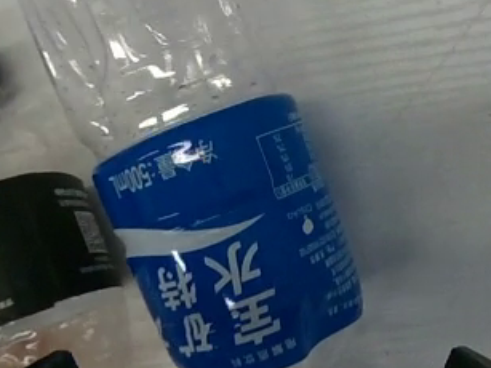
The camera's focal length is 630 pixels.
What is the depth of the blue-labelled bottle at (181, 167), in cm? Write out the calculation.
Real size ≈ 5.9 cm
Endpoints: (102, 201), (300, 119)
Apparent size = sqrt((300 - 102)^2 + (201 - 119)^2) = 214 px
Depth = focal length * real size / apparent size = 630 * 5.9 / 214 = 17.4 cm
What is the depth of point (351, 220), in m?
0.212
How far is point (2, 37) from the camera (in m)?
0.233
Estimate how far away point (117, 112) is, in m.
0.229
